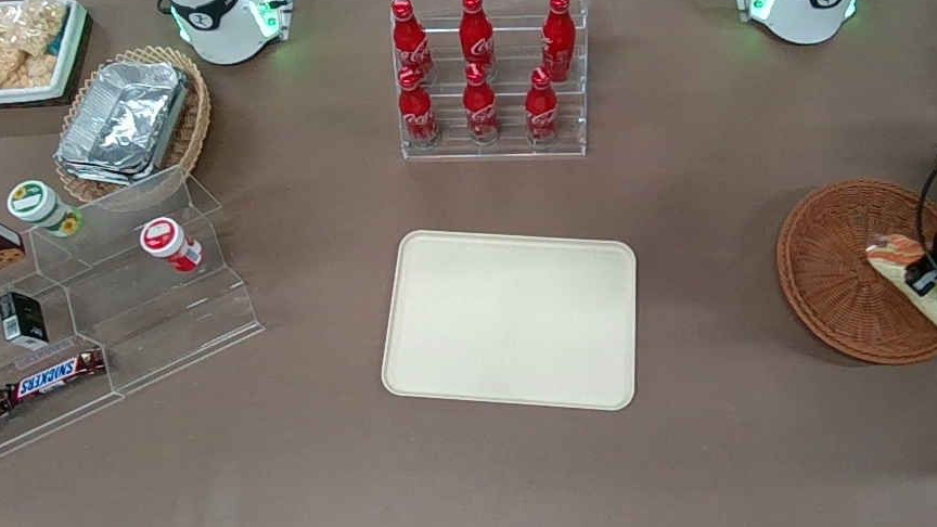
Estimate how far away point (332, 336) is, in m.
1.09
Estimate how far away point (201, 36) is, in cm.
125.1
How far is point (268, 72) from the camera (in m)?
1.28
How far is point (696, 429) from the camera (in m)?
1.01
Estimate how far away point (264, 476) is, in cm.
101.4
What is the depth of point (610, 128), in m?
1.21
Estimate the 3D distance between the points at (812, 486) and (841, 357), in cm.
19.1
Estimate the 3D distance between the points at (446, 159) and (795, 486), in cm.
72.6
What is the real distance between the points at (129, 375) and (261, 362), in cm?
19.8
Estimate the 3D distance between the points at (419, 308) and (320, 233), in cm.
21.3
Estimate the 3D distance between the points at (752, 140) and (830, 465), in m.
0.52
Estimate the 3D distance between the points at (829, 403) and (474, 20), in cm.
75.9
